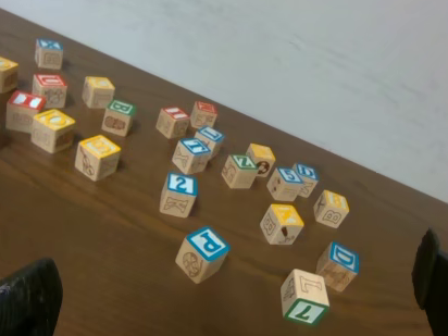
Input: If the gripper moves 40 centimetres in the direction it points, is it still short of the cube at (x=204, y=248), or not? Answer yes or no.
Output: no
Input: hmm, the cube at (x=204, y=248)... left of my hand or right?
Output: left
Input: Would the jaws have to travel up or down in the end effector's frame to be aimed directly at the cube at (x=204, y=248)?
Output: down
